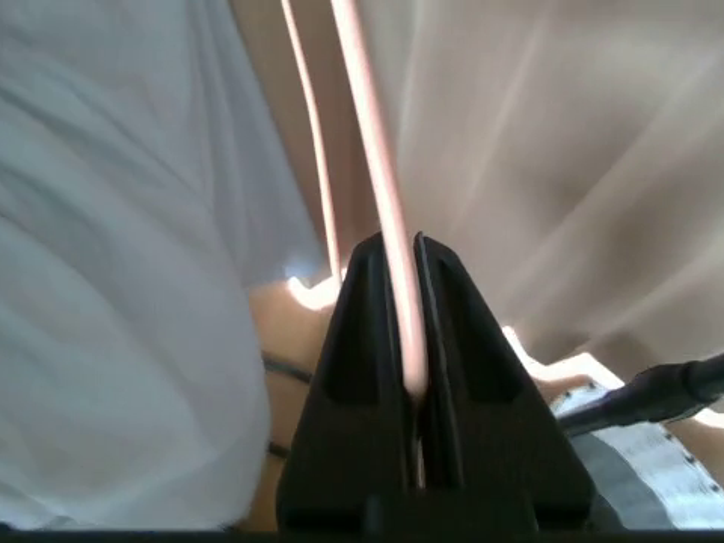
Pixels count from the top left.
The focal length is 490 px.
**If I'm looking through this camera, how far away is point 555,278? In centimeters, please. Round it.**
Around 76 cm.

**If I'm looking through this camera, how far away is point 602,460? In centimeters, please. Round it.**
Around 68 cm.

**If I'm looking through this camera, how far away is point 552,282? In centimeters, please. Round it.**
Around 78 cm.

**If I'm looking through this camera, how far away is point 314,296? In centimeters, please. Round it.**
Around 102 cm.

